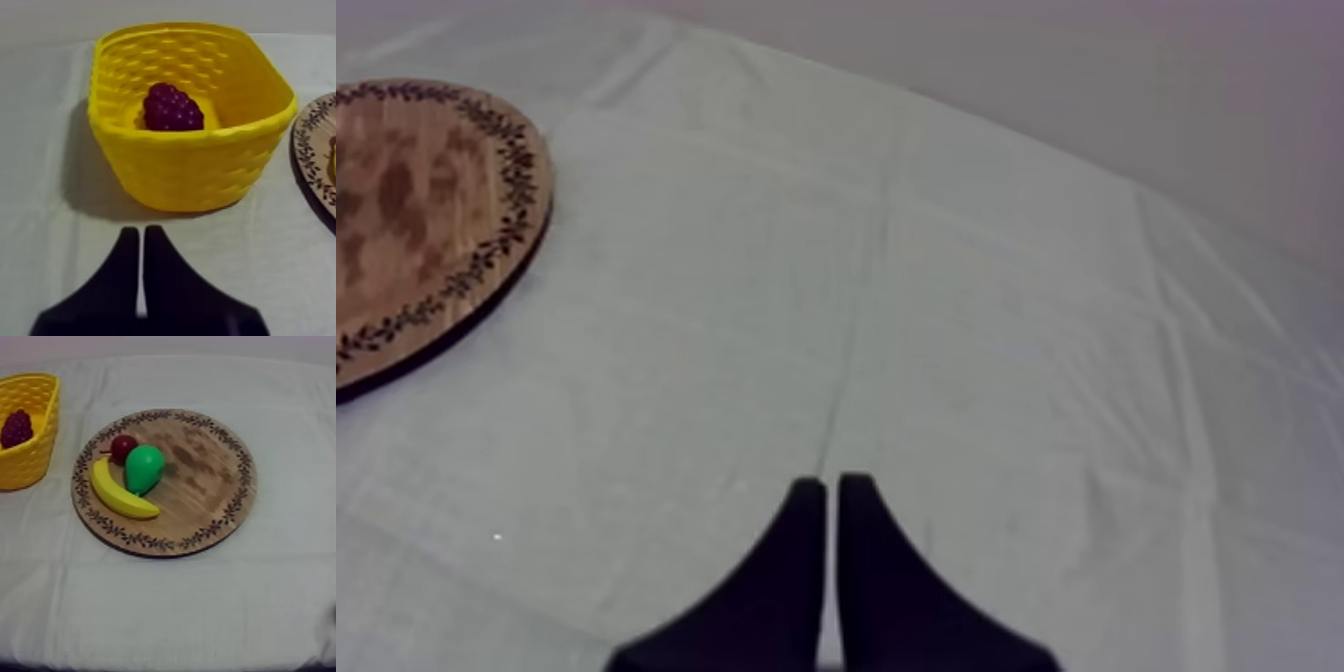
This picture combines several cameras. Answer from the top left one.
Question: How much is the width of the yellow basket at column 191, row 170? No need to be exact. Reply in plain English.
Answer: Somewhere near 17 cm.

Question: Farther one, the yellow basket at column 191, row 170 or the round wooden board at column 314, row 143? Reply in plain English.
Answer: The round wooden board is more distant.

